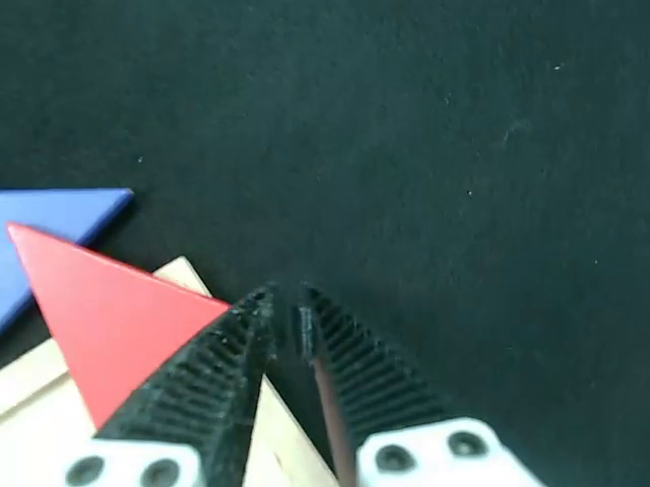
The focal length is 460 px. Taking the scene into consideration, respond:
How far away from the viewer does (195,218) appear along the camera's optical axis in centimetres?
15.6

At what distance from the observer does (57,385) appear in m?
0.143

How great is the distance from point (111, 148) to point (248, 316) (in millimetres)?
80

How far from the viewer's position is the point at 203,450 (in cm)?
7.7

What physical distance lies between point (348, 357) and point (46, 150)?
11.9 cm

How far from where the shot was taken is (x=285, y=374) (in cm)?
15.9

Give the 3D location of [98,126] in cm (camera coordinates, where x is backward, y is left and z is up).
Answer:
(-15.3, 7.3, 3.6)

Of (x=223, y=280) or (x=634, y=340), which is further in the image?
(x=634, y=340)

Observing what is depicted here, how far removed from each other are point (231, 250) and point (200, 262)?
0.011 m

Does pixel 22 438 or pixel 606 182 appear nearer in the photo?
pixel 22 438

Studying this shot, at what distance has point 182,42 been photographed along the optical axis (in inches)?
6.28

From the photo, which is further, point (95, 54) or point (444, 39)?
point (444, 39)

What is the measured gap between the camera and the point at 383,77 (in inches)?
6.79

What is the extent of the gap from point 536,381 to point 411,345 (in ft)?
0.169

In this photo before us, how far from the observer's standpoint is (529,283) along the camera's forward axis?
17.8 cm

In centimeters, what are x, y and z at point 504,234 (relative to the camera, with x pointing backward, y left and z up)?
(-17.7, -7.1, 0.1)

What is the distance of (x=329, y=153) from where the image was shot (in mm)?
167

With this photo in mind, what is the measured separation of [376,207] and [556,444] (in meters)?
0.113

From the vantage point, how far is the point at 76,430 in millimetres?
145

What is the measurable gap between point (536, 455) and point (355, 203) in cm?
11.6

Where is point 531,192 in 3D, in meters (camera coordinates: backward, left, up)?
(-0.181, -0.083, 0.017)
